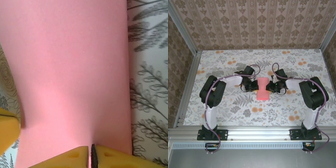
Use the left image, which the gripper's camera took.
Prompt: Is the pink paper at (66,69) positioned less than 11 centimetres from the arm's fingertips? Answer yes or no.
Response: yes

